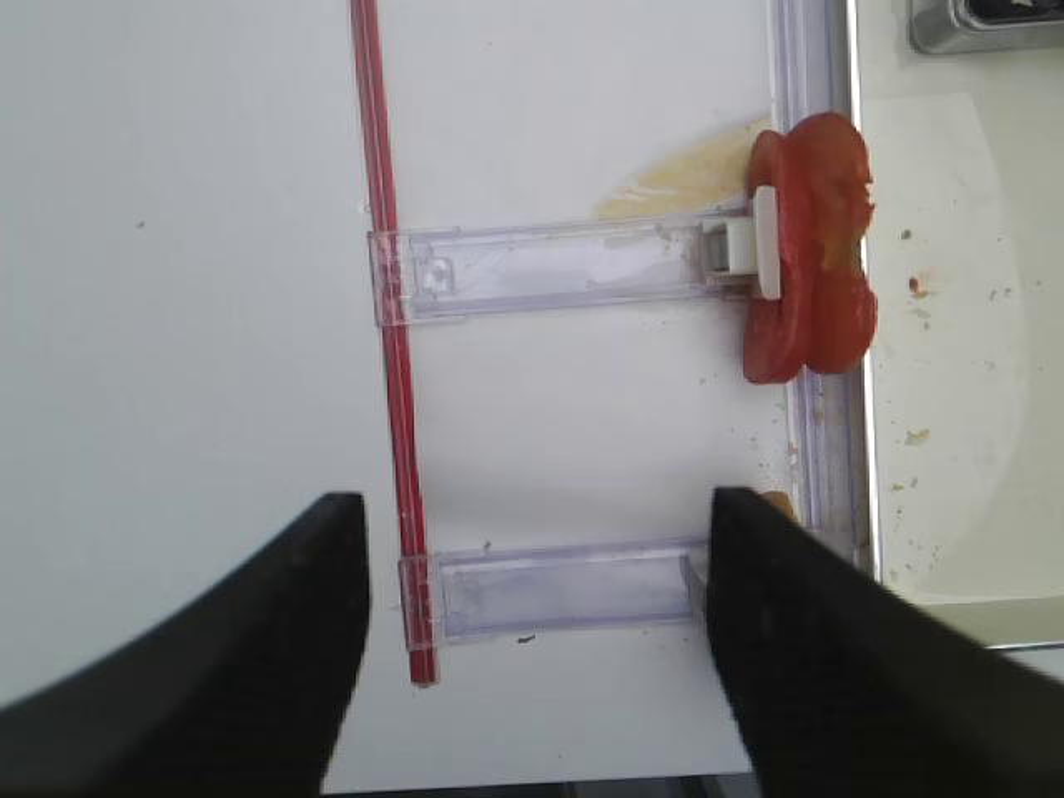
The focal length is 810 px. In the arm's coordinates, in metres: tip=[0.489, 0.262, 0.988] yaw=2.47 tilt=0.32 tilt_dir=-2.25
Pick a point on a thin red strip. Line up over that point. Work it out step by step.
Thin red strip: pixel (396, 361)
Spot straight below the gripper: (531, 397)
Error right in the picture ≈ -0.057 m
Error up in the picture ≈ 0.015 m
Picture right, in the arm's axes = (cos(yaw), sin(yaw)) = (cos(2.47), sin(2.47)) = (-0.783, 0.622)
Picture up, in the arm's axes = (-sin(yaw), cos(yaw)) = (-0.622, -0.783)
Move = error right × picture right + error up × picture up = -0.057 × (-0.783, 0.622) + 0.015 × (-0.622, -0.783) = (0.035, -0.047) m
Goal = tip + move = (0.489, 0.262) + (0.035, -0.047) = (0.524, 0.215) m
Distance to move = √(0.035² + (-0.047)²) = 0.059 m
Lined up before the move (within 0.02 m)? 0.059 ≥ 0.02, so no
